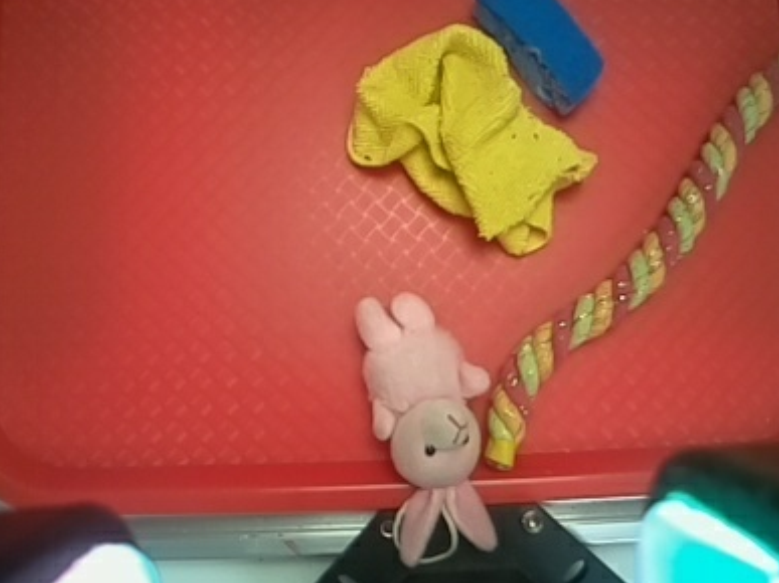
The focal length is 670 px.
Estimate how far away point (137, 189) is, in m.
0.296
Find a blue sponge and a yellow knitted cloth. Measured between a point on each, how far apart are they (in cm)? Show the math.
Blue sponge: at (540, 31), depth ≈ 28.3 cm
Yellow knitted cloth: at (461, 135), depth ≈ 26.0 cm
Offset in the image plane ≈ 6.4 cm
Depth offset = 28.3 - 26.0 = 2.3 cm
Total distance = √(offset in the image plane² + depth offset²) = √(6.4² + 2.3²) = 6.8 cm
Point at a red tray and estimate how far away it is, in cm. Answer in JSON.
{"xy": [200, 226], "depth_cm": 29.5}
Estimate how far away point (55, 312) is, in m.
0.291
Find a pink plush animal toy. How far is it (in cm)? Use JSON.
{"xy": [425, 407], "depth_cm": 25.3}
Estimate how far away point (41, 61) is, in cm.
30.1
